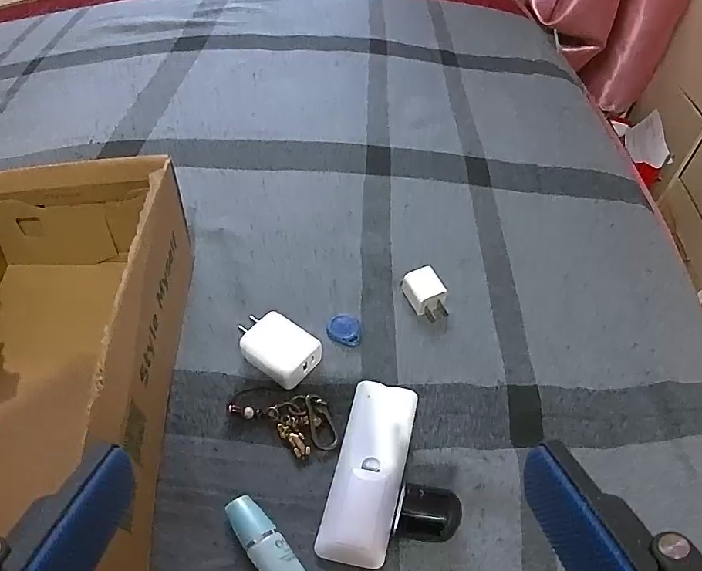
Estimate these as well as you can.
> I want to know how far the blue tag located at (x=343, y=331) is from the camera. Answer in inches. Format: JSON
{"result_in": 15.0}
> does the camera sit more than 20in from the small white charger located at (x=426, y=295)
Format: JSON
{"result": false}
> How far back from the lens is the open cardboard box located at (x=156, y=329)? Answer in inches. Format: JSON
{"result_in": 12.1}
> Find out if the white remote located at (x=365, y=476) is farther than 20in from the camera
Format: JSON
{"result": false}
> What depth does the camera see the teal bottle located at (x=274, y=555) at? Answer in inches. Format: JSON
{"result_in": 10.1}
